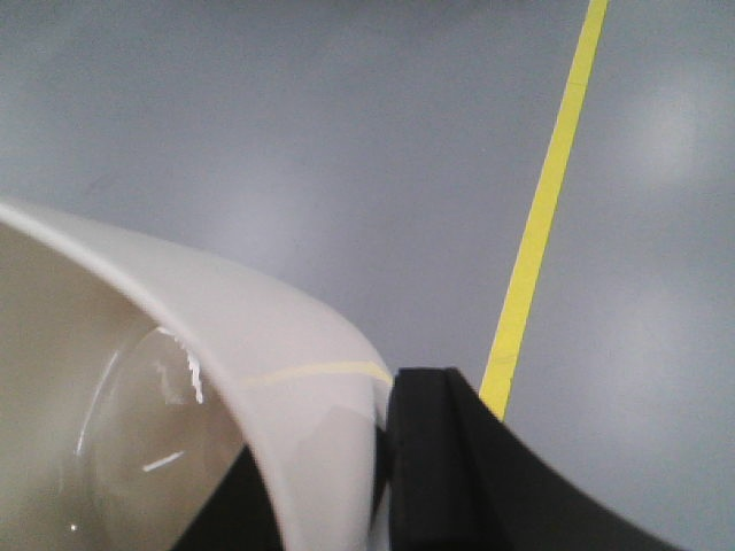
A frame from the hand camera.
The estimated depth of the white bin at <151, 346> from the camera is 0.173 m.
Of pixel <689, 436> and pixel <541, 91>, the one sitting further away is pixel <541, 91>.
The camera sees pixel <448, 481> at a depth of 0.086 m.
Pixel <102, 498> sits 0.169 m from the camera.
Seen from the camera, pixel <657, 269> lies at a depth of 1.246 m.
